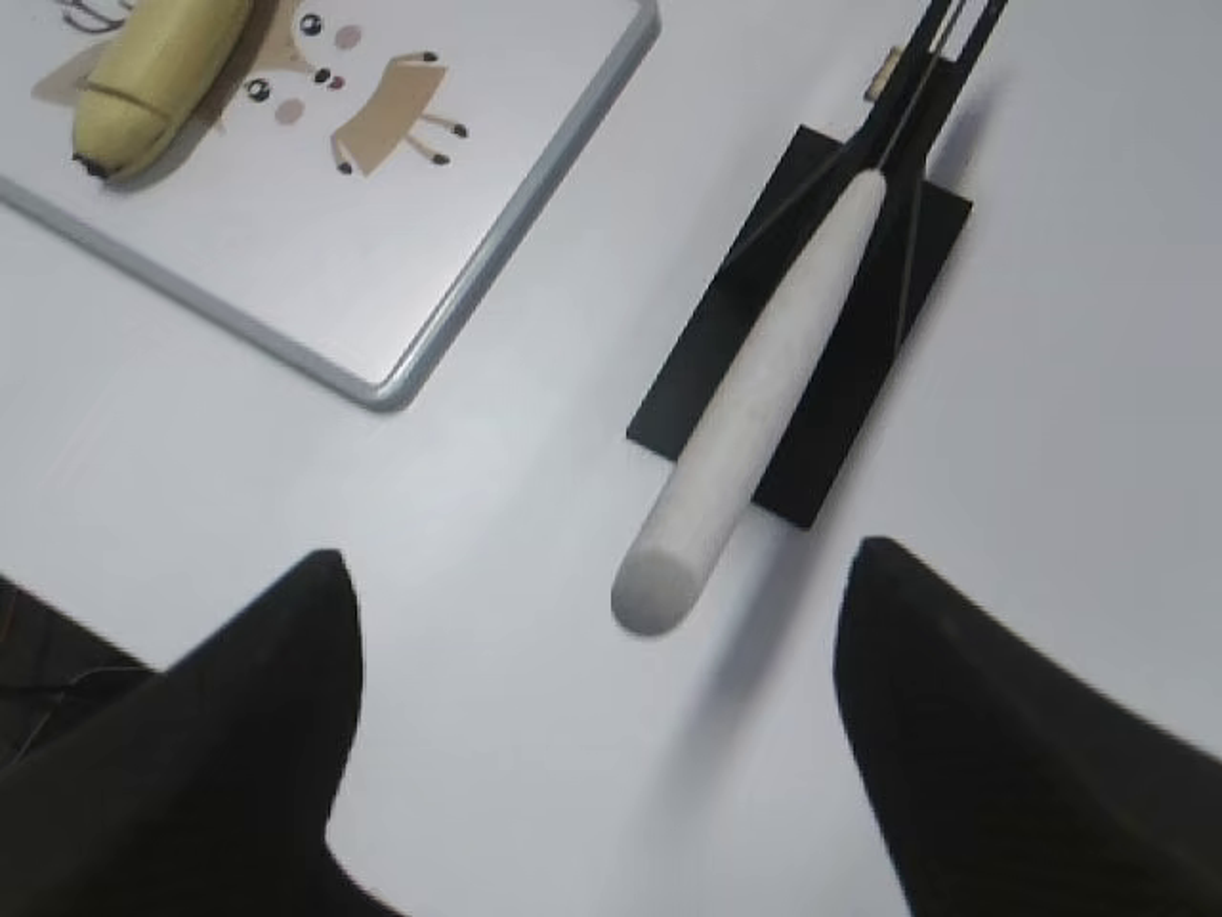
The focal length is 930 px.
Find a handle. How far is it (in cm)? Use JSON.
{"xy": [669, 564], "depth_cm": 20.1}
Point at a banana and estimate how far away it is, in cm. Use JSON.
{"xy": [149, 77], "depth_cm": 36.2}
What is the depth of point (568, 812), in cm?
32.7
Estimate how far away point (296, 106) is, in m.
0.392
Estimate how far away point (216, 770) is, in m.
0.080
